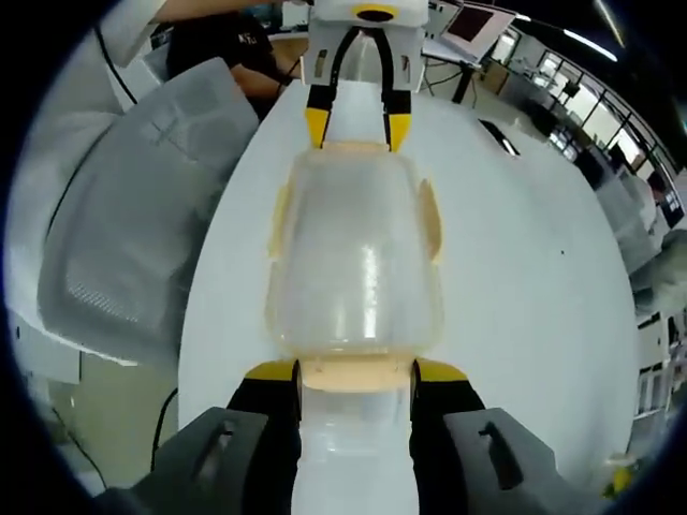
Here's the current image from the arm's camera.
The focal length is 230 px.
Q1. Range to pixel (x=494, y=103)?
A1. approximately 2710 millimeters

Q2. Would you say pixel (x=287, y=159) or pixel (x=254, y=216) is farther from the camera?
A2. pixel (x=287, y=159)

Q3. Distance of pixel (x=199, y=413) from the lens?
A3. approximately 151 millimeters

Q4. Depth reading at pixel (x=257, y=164)?
A4. approximately 295 millimeters

Q5. How far is pixel (x=521, y=359) from where the picture was taken?
A5. approximately 208 millimeters

Q6. How far back from the lens is pixel (x=231, y=243)?
A6. approximately 237 millimeters

Q7. Pixel (x=199, y=413) is how far from pixel (x=254, y=216)?
A7. approximately 237 millimeters

